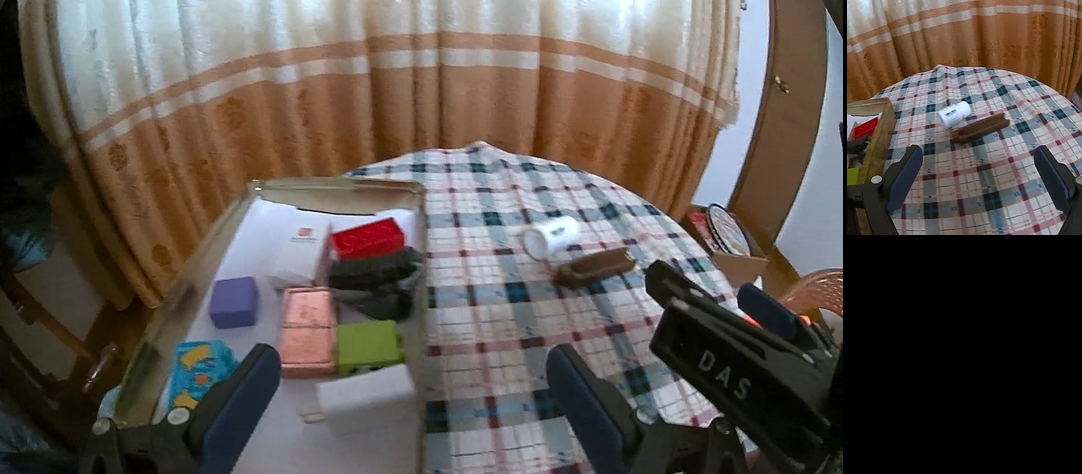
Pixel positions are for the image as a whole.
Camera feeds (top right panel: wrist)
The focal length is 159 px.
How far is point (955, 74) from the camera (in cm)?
42.4
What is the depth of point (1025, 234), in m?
0.128
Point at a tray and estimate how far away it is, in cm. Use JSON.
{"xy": [877, 139], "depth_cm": 22.0}
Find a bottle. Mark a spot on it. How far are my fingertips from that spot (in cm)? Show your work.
Where the fingertips would meet: at (978, 146), depth ≈ 12.9 cm
Bottle: at (954, 115), depth ≈ 26.8 cm
Ahead = object depth - fingertip depth = 26.8 - 12.9 = 13.9 cm
Right of the fingertips ≈ -4.0 cm
Down from the fingertips ≈ -1.6 cm
Total distance = √(ahead² + right² + down²) = √(13.9² + (-4.0)² + (-1.6)²) = 14.6 cm
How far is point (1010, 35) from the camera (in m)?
0.645
